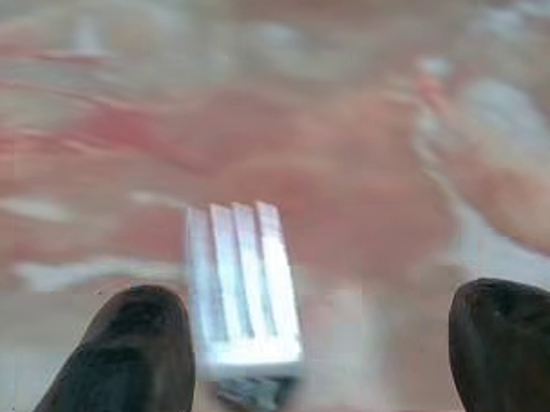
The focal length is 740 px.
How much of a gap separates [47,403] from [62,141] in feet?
0.588

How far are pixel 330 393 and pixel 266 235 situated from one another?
5.5cm

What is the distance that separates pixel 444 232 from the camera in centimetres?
21.7

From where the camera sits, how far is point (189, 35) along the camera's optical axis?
300 millimetres

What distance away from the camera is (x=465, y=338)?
0.337 ft

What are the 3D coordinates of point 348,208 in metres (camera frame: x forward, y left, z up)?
(0.222, -0.022, -0.001)

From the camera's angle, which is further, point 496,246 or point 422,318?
point 496,246

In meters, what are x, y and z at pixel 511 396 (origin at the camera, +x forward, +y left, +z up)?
(0.084, -0.027, -0.022)

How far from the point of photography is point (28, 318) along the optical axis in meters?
0.178

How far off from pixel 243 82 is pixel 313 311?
11.6 centimetres

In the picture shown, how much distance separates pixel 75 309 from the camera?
0.181m

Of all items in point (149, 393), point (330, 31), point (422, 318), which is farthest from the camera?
point (330, 31)

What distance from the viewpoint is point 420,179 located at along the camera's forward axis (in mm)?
237

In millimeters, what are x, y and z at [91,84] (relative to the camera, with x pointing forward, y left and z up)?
(266, 67, 44)

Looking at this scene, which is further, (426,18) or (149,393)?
(426,18)

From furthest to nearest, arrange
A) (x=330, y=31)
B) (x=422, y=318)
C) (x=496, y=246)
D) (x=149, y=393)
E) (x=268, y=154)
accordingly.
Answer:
(x=330, y=31)
(x=268, y=154)
(x=496, y=246)
(x=422, y=318)
(x=149, y=393)

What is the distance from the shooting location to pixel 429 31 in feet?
1.046

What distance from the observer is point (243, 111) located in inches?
10.23

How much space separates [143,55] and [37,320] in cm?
13.8

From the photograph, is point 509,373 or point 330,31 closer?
point 509,373

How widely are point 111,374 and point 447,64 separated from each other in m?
0.252

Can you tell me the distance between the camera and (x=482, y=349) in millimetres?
94

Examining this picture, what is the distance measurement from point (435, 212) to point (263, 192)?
2.06 inches
